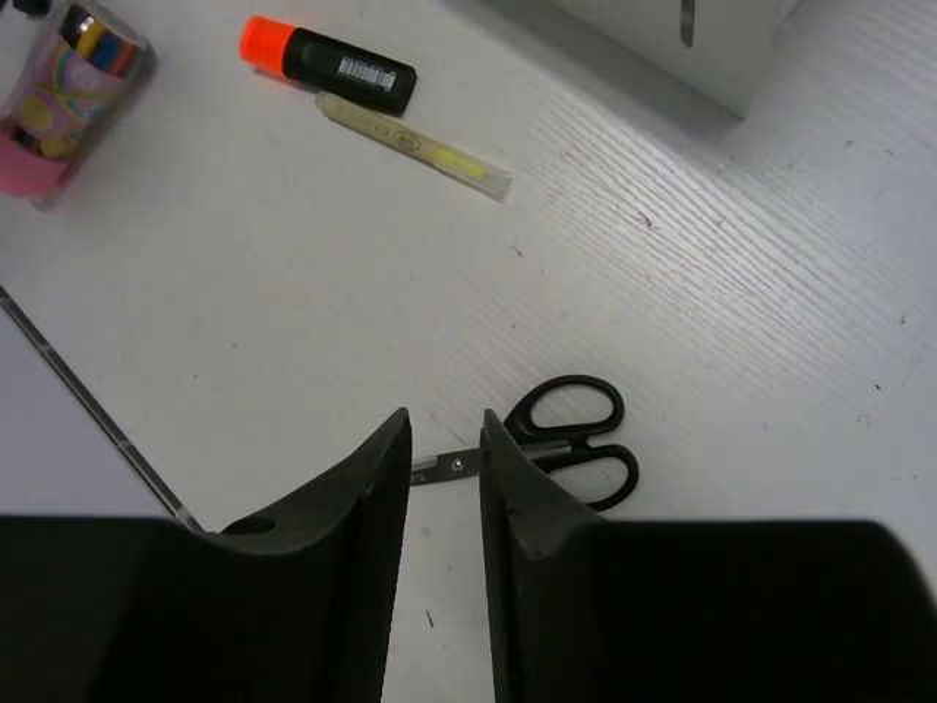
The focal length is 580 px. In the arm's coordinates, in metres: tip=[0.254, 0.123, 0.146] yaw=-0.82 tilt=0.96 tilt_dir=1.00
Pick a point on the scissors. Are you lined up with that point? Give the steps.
Scissors: at (558, 447)
Spot straight below the gripper: (545, 402)
Error right in the picture: about 0.007 m
Error up in the picture: about -0.020 m
Picture right, in the arm's axes = (cos(yaw), sin(yaw)) = (cos(-0.82), sin(-0.82)) = (0.682, -0.731)
Picture up, in the arm's axes = (-sin(yaw), cos(yaw)) = (0.731, 0.682)
Move = error right * picture right + error up * picture up = 0.007 * (0.682, -0.731) + (-0.020) * (0.731, 0.682) = (-0.010, -0.019) m
Goal = tip + move = (0.254, 0.123) + (-0.010, -0.019) = (0.244, 0.104) m
Distance to move = sqrt((-0.010)^2 + (-0.019)^2) = 0.021 m
Lined up (within 0.02 m)? 0.021 >= 0.02, so no
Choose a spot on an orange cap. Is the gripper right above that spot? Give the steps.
Orange cap: at (265, 37)
Spot straight below the gripper: (545, 402)
Error right in the picture: about -0.151 m
Error up in the picture: about 0.196 m
Picture right, in the arm's axes = (cos(yaw), sin(yaw)) = (cos(-0.82), sin(-0.82)) = (0.682, -0.731)
Picture up, in the arm's axes = (-sin(yaw), cos(yaw)) = (0.731, 0.682)
Move = error right * picture right + error up * picture up = -0.151 * (0.682, -0.731) + 0.196 * (0.731, 0.682) = (0.040, 0.244) m
Goal = tip + move = (0.254, 0.123) + (0.040, 0.244) = (0.294, 0.367) m
Distance to move = sqrt(0.040^2 + 0.244^2) = 0.247 m
Lined up (within 0.02 m)? 0.247 >= 0.02, so no
